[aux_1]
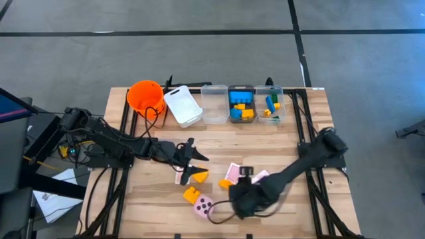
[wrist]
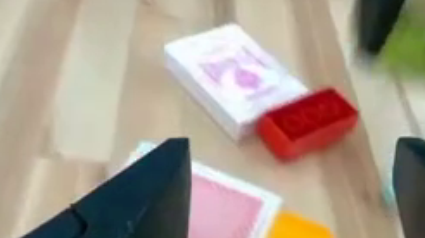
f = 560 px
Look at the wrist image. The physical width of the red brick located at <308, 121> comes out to 3.7 centimetres.
